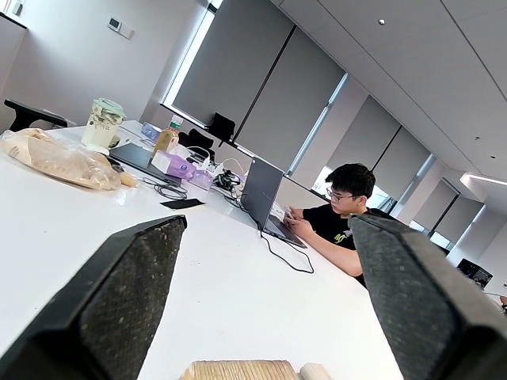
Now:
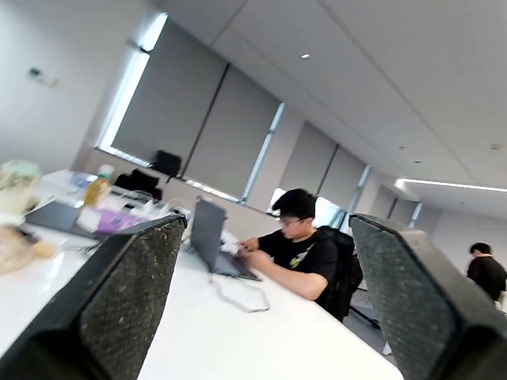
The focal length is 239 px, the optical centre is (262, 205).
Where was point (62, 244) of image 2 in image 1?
[141, 178]
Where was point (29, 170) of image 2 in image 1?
[115, 109]
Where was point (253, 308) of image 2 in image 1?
[299, 268]
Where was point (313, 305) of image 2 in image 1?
[354, 281]
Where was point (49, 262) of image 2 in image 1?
[133, 190]
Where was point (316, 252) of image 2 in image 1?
hidden
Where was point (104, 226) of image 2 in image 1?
[172, 171]
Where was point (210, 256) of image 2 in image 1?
[260, 215]
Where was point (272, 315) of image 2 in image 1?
[315, 280]
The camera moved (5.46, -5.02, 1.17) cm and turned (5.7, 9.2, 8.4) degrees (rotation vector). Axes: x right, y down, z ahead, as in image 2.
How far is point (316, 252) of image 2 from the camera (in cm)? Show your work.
Match in image 1: hidden, so can't triangulate
Depth by eye: about 115.4 cm
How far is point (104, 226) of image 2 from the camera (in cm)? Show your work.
Match in image 1: (172, 171)
Lens distortion: small
With the camera's turn undone = (172, 171) rotated by (-5.7, -9.2, -8.4) degrees = (123, 211)
Parallax in x = 123 - 104 = 19 px
Pixels from centre = 123 - 262 = -139 px
Depth = (focal length * move right - pixels from centre * move ahead) / parallax = (239 * 5.46 - (-139) * 1.17) / 19 = (1304.94 - (-162.63)) / 19 = 1467.57 / 19 = 77.2 cm
